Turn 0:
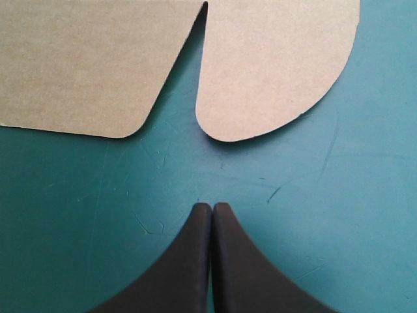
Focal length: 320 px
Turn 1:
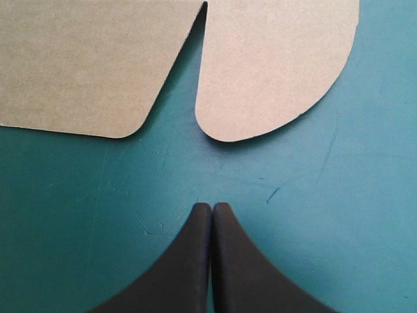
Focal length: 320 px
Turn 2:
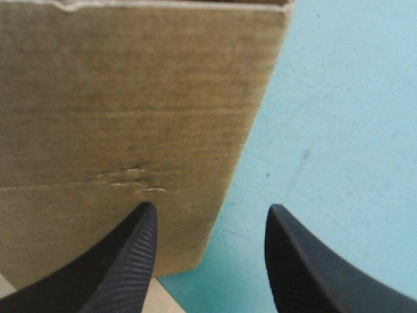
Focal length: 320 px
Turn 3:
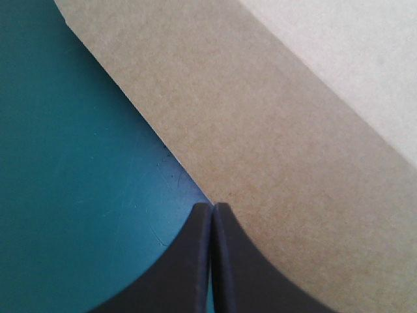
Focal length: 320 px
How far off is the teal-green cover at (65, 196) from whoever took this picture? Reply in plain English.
The teal-green cover at (65, 196) sits about 0.252 meters away.
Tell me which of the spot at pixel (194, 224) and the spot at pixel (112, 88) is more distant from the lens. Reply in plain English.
The spot at pixel (112, 88), it's more distant.
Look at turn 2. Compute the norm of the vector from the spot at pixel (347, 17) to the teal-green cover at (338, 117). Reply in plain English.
Roughly 0.111 meters.
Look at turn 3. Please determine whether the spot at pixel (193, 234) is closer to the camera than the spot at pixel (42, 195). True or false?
True
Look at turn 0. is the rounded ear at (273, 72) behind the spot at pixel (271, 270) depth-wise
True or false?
True
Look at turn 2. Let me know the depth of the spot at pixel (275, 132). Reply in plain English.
I'd say 0.283 meters.
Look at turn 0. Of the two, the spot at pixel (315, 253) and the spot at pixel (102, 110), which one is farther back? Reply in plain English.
The spot at pixel (102, 110) is deeper.
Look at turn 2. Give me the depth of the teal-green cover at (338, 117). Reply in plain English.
0.288 meters or so.
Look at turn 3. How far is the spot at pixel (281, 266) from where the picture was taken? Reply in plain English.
0.178 meters from the camera.
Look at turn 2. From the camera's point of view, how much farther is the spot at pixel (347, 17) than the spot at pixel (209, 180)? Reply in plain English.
It's 0.196 meters farther away.
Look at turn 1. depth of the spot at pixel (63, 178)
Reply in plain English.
It's about 0.212 meters away.
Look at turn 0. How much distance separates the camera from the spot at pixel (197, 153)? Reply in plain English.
Around 0.205 meters.
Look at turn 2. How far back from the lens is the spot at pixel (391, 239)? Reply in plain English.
0.253 meters from the camera.
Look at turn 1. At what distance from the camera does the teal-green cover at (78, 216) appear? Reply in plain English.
About 0.205 meters.
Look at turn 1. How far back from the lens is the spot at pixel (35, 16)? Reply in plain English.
0.246 meters or so.
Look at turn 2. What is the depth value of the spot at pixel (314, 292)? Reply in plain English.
0.073 meters or so.
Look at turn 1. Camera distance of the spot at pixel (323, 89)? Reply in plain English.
Around 0.197 meters.
